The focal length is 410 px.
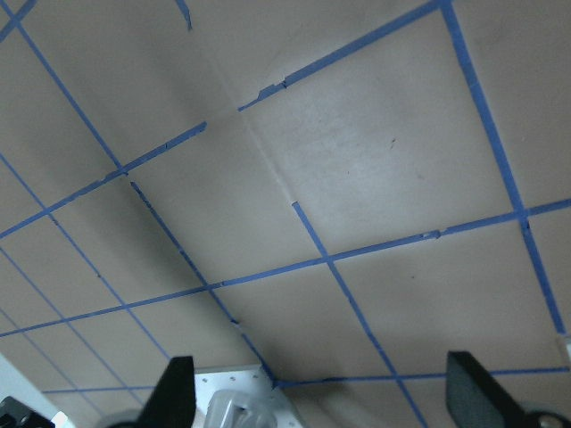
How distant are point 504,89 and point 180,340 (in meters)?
0.72

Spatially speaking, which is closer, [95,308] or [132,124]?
[132,124]

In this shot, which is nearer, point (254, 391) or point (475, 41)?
point (475, 41)

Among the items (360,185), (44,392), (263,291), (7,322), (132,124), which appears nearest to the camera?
(360,185)

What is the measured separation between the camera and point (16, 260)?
0.91 m

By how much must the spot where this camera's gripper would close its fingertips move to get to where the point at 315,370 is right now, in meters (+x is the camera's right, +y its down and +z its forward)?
(0.038, 0.219, 0.574)

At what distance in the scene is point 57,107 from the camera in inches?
24.24

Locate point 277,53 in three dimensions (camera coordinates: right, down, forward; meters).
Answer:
(-0.010, -0.176, 0.455)

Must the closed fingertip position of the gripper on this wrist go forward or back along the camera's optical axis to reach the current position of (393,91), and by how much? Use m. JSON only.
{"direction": "forward", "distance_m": 0.272}

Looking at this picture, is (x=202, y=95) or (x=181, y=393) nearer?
(x=181, y=393)

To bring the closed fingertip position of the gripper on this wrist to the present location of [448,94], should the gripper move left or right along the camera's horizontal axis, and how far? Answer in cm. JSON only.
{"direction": "right", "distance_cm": 14.9}

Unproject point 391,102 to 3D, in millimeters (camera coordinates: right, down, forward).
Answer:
(110, -118, 440)

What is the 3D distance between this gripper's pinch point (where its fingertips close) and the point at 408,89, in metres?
0.34

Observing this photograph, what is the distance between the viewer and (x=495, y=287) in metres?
0.51

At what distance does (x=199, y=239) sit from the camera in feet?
2.16

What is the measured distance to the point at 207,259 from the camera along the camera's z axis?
26.67 inches

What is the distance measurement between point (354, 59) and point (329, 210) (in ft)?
0.63

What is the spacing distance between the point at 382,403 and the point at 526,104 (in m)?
0.54

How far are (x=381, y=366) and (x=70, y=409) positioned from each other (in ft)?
3.58

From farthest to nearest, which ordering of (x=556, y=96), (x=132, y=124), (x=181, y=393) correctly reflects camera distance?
(x=132, y=124) → (x=556, y=96) → (x=181, y=393)

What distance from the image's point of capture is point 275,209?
1.878 feet

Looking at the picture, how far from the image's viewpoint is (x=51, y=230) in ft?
2.60

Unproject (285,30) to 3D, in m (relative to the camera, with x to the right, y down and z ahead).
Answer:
(-0.002, -0.194, 0.439)

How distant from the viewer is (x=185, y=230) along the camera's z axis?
65.9cm

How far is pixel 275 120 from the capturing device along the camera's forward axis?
0.50 m

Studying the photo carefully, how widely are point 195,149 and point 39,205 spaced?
39.4 centimetres

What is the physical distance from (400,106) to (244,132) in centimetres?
19.4
